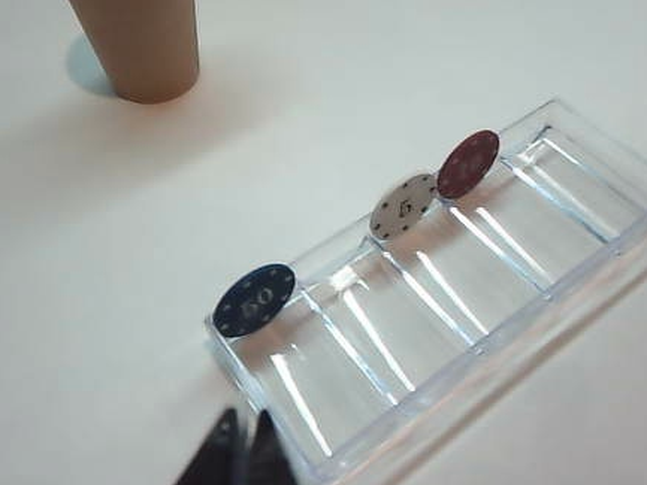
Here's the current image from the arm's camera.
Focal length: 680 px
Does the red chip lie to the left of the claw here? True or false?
False

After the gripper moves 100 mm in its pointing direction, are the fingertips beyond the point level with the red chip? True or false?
False

